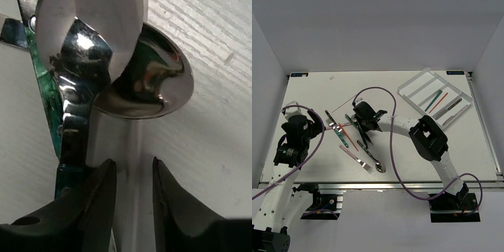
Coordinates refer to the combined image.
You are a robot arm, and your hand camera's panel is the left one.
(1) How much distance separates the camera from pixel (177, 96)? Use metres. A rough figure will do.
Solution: approx. 0.12 metres
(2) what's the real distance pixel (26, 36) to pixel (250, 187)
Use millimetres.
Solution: approx. 128 millimetres
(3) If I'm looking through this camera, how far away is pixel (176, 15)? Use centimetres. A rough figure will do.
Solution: approx. 14 centimetres
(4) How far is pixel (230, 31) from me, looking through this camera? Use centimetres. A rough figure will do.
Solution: approx. 14 centimetres
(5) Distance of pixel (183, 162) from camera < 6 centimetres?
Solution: no
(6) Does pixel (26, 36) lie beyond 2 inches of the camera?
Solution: yes
